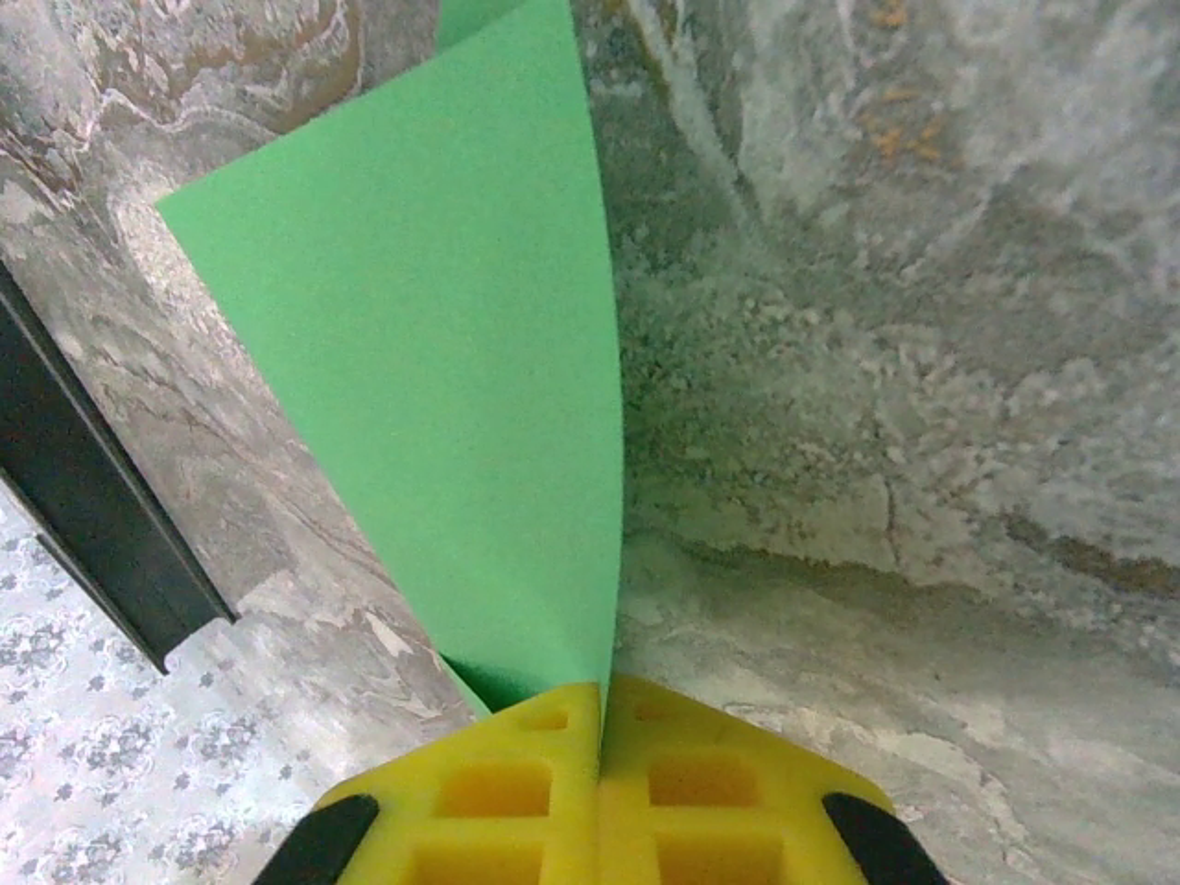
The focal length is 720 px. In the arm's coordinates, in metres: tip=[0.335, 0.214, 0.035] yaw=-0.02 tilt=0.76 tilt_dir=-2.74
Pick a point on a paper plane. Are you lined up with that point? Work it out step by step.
Paper plane: at (443, 369)
Spot straight below the gripper: (688, 618)
Gap right in the picture ≈ -0.037 m
Gap up in the picture ≈ 0.032 m
Picture right, in the arm's axes = (cos(yaw), sin(yaw)) = (cos(-0.02), sin(-0.02)) = (1.000, -0.020)
Picture up, in the arm's axes = (-sin(yaw), cos(yaw)) = (0.020, 1.000)
Move = gap right * picture right + gap up * picture up = -0.037 * (1.000, -0.020) + 0.032 * (0.020, 1.000) = (-0.036, 0.033) m
Target = tip + move = (0.335, 0.214) + (-0.036, 0.033) = (0.299, 0.247) m
Length of the move = sqrt((-0.036)^2 + 0.033^2) = 0.049 m
Lined up (within 0.02 m)? 0.049 >= 0.02, so no
